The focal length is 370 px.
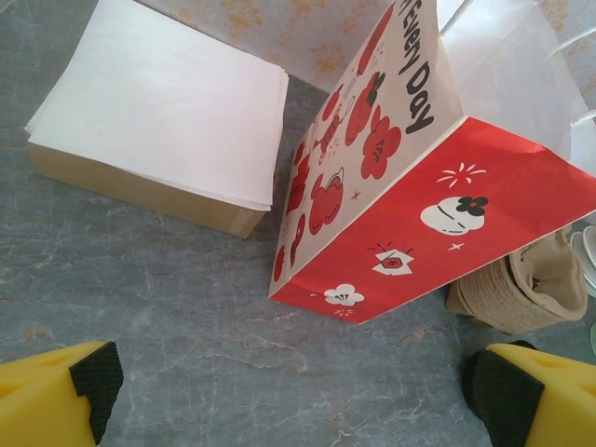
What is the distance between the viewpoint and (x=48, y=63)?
387 mm

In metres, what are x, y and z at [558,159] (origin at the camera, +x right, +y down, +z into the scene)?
(0.130, -0.032, 0.178)

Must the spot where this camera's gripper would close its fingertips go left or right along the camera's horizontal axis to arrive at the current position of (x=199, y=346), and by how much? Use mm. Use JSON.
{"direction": "left", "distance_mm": 84}

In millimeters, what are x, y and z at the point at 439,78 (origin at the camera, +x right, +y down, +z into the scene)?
(72, -72, 181)

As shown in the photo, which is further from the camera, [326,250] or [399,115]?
[326,250]

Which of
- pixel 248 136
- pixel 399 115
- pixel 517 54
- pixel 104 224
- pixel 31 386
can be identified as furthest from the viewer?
pixel 248 136

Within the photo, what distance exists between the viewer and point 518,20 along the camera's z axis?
0.303 metres

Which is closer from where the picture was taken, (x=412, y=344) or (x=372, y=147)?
(x=372, y=147)

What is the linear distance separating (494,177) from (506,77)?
0.157m

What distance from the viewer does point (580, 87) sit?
21.26 inches

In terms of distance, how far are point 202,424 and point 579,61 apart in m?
0.653

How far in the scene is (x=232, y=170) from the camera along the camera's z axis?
1.140 ft

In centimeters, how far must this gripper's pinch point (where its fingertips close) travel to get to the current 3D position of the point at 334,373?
29.7

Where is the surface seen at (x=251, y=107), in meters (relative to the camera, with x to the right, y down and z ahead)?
(-0.045, -0.127, 0.397)

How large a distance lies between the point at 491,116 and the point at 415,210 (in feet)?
0.476

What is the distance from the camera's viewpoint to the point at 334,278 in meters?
0.313

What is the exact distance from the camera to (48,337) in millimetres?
279

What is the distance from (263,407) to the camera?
0.322 metres

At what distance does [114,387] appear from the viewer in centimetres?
9.1

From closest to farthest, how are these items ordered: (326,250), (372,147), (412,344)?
(372,147)
(326,250)
(412,344)

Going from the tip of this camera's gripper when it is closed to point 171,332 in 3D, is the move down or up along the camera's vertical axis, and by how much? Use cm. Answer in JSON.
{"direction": "down", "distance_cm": 6.0}

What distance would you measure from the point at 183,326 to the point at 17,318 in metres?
0.124

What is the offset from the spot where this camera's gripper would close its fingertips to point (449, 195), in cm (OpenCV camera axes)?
(8.9, -5.2, 11.7)

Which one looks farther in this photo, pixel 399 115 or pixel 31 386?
pixel 399 115

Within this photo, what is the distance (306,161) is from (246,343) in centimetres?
19.6

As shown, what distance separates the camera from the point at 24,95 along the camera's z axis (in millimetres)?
360

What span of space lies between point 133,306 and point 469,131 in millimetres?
287
